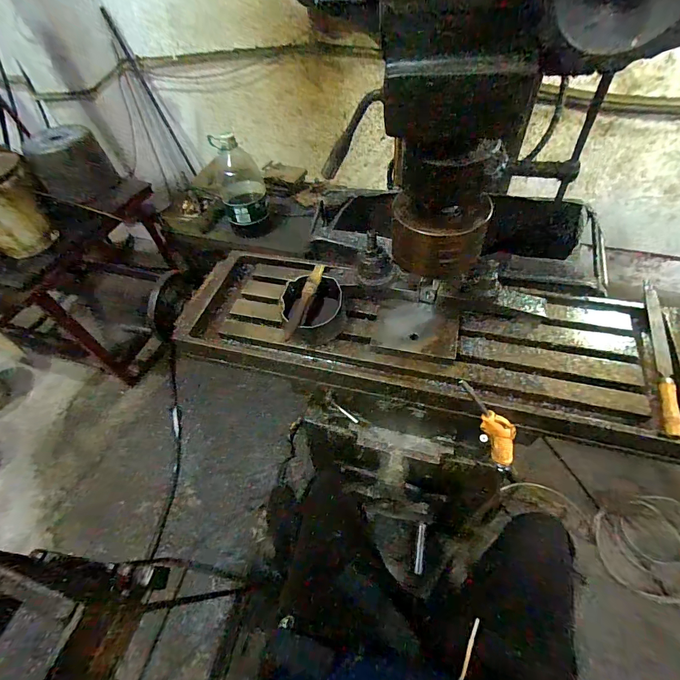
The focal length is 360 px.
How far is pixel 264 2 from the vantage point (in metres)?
1.314

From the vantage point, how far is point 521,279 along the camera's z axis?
619 mm

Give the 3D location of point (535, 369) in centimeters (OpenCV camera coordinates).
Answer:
(28.7, 4.3, 52.5)

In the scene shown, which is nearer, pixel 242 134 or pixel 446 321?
pixel 446 321

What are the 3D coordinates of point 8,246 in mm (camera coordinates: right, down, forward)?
(-966, -272, 1043)

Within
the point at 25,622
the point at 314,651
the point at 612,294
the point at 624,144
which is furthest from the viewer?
the point at 612,294

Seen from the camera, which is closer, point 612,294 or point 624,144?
point 624,144

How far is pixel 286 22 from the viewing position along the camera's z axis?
132.5 cm

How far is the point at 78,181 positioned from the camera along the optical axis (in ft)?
4.167

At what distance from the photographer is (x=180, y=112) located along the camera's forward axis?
5.799 ft

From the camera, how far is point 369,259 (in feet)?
1.853

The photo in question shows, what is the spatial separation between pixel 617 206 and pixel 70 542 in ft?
7.912

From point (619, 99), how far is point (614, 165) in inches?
8.84

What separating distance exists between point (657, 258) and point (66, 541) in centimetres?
257.4

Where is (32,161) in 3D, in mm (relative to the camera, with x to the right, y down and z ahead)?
(-942, -547, 1097)

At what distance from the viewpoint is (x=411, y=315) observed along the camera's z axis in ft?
1.910

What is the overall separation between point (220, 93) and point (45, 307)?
1180 mm

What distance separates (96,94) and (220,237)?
0.917m

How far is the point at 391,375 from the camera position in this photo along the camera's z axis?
55.5cm

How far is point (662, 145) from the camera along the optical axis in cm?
125.6

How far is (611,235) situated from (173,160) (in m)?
2.171

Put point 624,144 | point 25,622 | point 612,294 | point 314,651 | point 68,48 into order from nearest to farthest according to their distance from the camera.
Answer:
point 25,622 < point 314,651 < point 624,144 < point 68,48 < point 612,294

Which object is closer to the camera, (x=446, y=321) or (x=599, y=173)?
(x=446, y=321)
